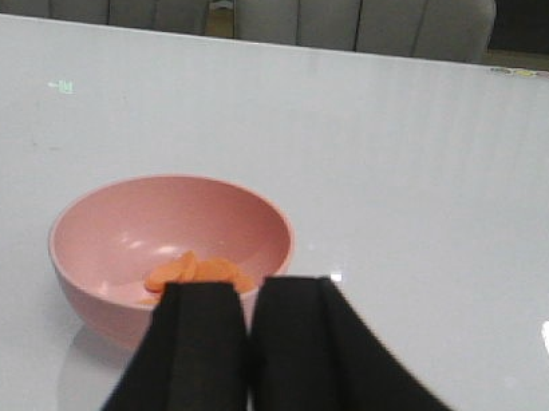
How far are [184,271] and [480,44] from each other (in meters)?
0.95

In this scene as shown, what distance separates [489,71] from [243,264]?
0.57 metres

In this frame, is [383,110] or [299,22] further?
[299,22]

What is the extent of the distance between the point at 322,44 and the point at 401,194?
2.707 feet

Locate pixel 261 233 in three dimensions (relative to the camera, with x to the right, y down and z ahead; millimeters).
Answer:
(-8, 18, 419)

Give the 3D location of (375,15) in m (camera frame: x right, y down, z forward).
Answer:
(0.202, -0.380, 1.299)

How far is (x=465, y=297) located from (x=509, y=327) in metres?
0.03

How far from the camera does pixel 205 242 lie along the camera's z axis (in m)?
0.44

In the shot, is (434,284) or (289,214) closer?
(434,284)

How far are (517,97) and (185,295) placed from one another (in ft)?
2.45

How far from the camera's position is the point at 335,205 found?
1.739 feet

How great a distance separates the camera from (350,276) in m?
0.45

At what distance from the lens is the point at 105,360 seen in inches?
14.32

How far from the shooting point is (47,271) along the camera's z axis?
426mm

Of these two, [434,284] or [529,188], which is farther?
[529,188]

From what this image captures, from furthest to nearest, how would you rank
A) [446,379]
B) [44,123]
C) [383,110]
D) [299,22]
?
1. [299,22]
2. [383,110]
3. [44,123]
4. [446,379]

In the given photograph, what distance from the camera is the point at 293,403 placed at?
90 mm

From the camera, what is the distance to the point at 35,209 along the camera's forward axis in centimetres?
48.9

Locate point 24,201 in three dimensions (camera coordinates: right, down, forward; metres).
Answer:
(-0.192, -0.003, 0.497)

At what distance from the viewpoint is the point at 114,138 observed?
0.61 meters

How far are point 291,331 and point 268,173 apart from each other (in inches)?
18.43

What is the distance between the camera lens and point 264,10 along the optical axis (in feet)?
4.03

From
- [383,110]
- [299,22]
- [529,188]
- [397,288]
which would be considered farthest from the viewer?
[299,22]
